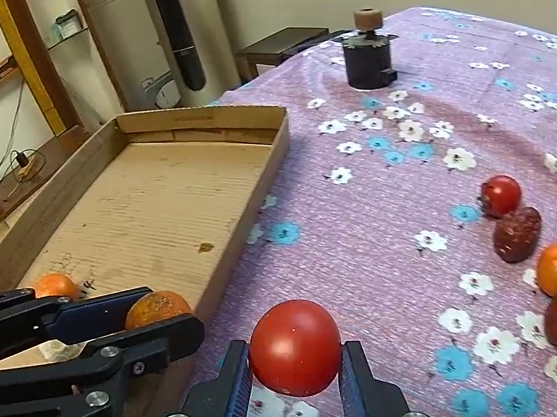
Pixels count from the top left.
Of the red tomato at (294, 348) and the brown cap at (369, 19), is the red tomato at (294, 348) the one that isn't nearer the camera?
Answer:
no
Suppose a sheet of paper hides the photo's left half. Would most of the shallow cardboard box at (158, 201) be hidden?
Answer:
yes
